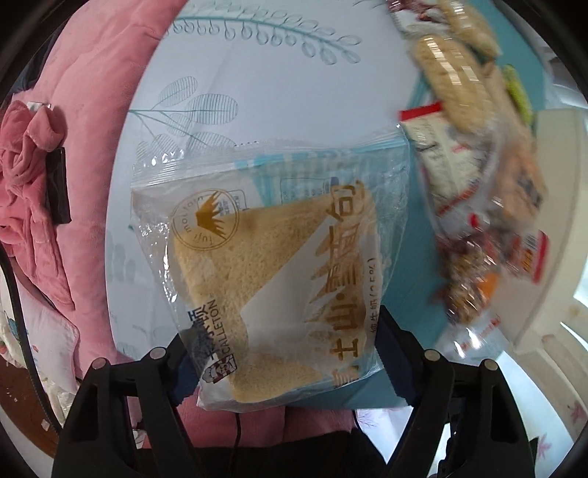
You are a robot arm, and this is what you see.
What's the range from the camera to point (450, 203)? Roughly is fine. 154 millimetres
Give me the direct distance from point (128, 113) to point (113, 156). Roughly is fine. 37 millimetres
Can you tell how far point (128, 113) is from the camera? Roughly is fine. 117 millimetres
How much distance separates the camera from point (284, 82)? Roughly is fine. 122 millimetres
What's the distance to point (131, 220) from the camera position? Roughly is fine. 148 millimetres
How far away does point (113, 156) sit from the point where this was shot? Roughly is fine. 129 millimetres
